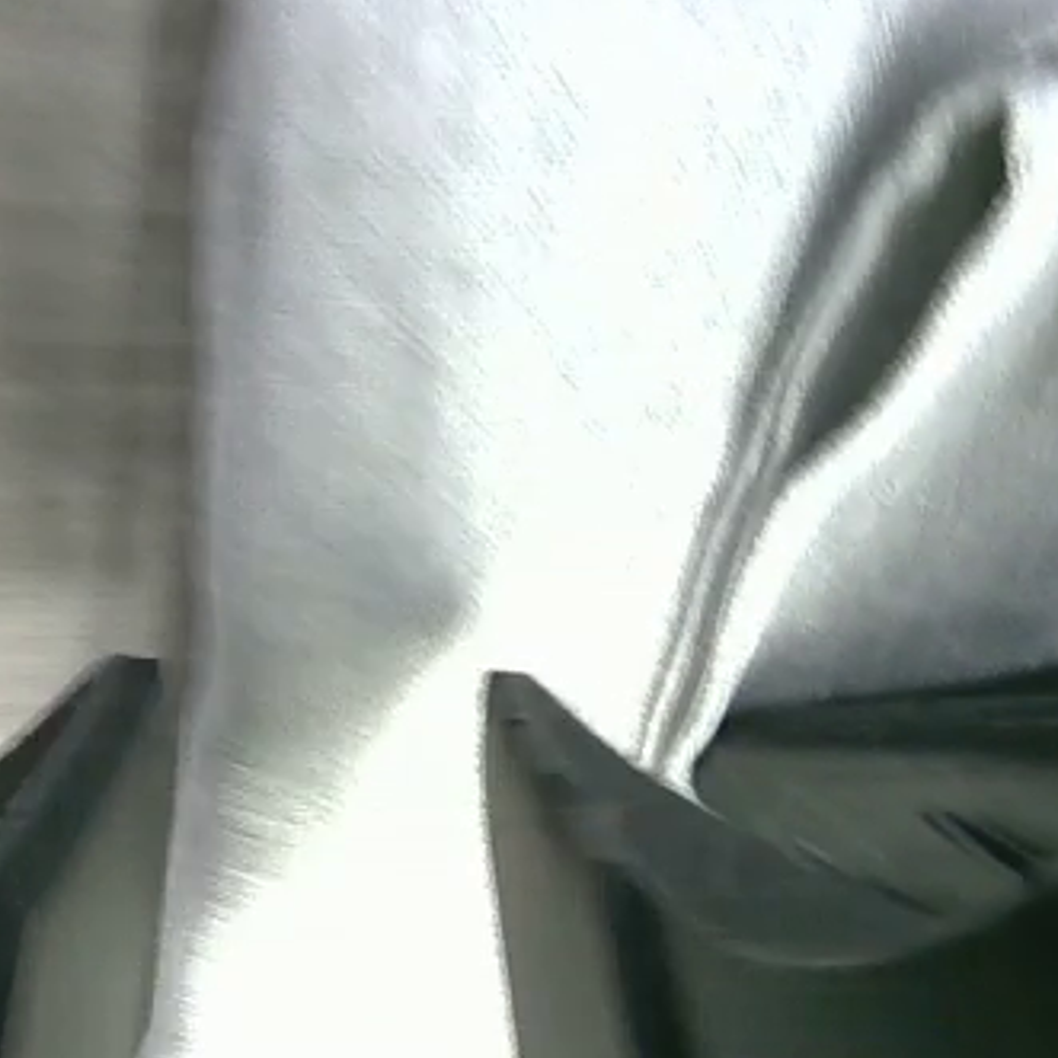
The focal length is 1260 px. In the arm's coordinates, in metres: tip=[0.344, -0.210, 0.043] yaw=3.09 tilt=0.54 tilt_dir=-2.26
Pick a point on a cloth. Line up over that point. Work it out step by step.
Cloth: at (746, 244)
Where the gripper would land: (253, 588)
Offset right in the picture ≈ 0.070 m
Offset up in the picture ≈ 0.044 m
Picture right, in the arm's axes = (cos(yaw), sin(yaw)) = (cos(3.09), sin(3.09)) = (-0.999, 0.052)
Picture up, in the arm's axes = (-sin(yaw), cos(yaw)) = (-0.052, -0.999)
Move = offset right * picture right + offset up * picture up = 0.070 * (-0.999, 0.052) + 0.044 * (-0.052, -0.999) = (-0.072, -0.040) m
Goal = tip + move = (0.344, -0.210) + (-0.072, -0.040) = (0.272, -0.250) m
Distance to move = sqrt((-0.072)^2 + (-0.040)^2) = 0.082 m
Lined up already (within 0.02 m)? 0.082 >= 0.02, so no
